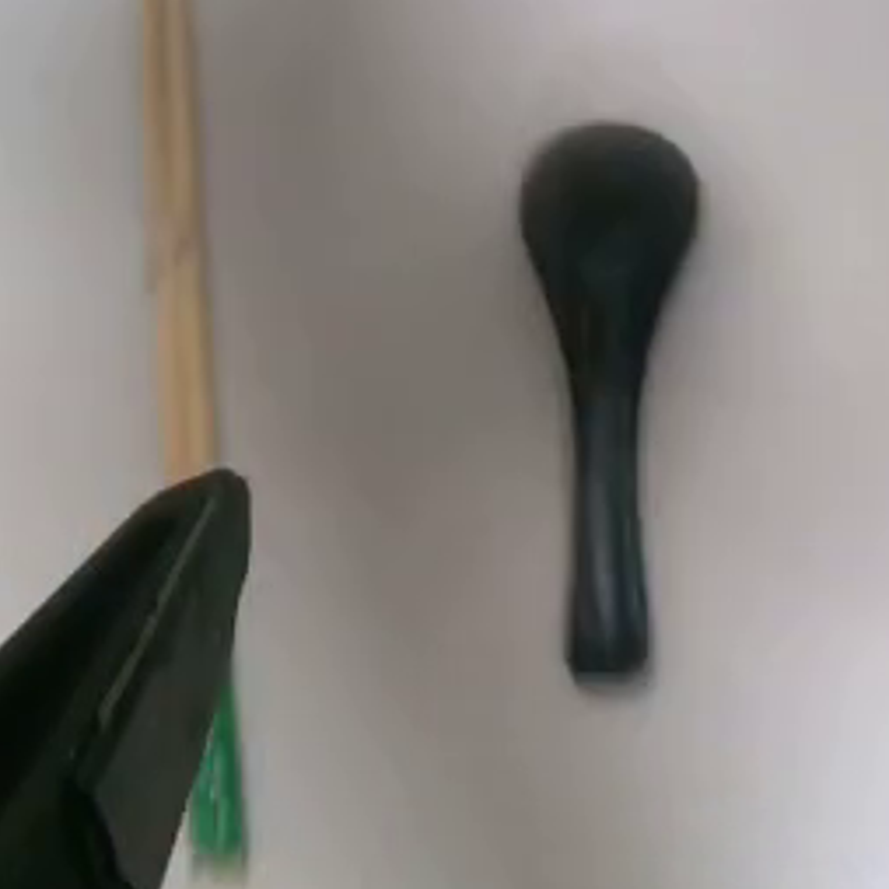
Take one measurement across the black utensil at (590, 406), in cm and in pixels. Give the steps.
True size ≈ 13.3 cm
Opposite edges: (567, 665), (616, 128)
Size in the image = sqrt((616 - 567)^2 + (665 - 128)^2) = 539 px
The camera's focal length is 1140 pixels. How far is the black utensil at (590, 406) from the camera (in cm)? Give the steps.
Distance = focal length * true size / size in the image = 1140 * 13.3 / 539 = 28.1 cm
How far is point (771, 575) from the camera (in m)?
0.30
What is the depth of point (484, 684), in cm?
30.0
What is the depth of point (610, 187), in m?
0.27
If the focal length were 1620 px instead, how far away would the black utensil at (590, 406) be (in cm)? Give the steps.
Distance = focal length * true size / size in the image = 1620 * 13.3 / 539 = 40.0 cm
